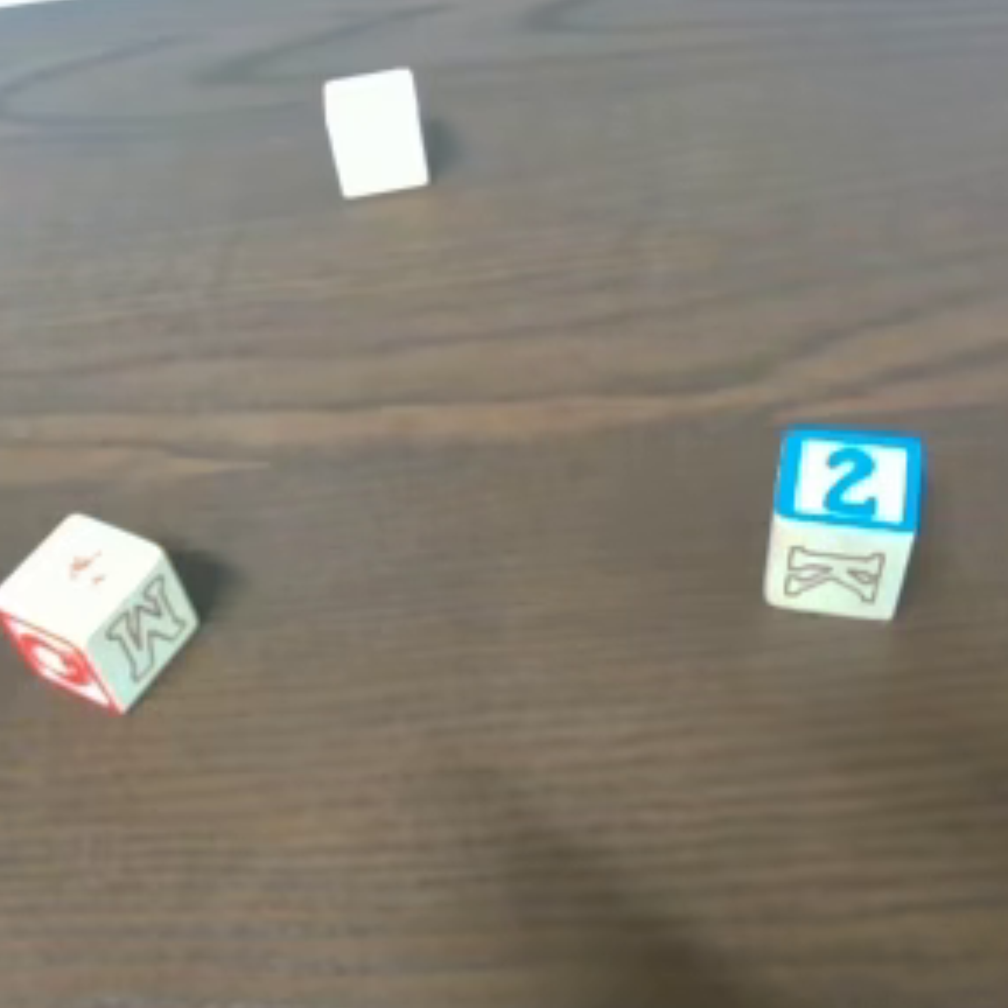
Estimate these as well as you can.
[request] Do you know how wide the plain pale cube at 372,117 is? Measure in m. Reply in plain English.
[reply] Approximately 0.031 m.
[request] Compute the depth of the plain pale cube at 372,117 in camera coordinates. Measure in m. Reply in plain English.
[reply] About 0.386 m.
